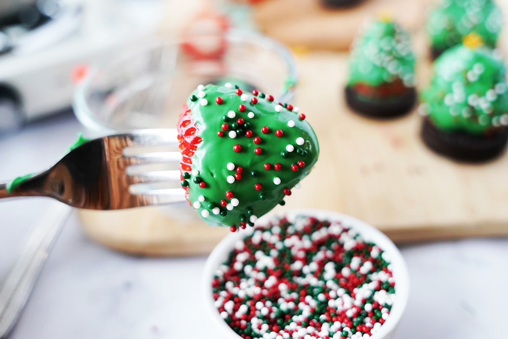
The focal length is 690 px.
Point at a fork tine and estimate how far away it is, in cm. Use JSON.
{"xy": [153, 137], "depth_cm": 25.4}
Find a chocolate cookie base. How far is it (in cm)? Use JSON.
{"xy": [381, 105], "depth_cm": 37.8}
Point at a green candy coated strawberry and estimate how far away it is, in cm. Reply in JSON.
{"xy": [241, 153], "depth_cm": 23.3}
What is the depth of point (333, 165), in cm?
34.9
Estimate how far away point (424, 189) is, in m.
0.331
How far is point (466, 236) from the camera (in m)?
0.312
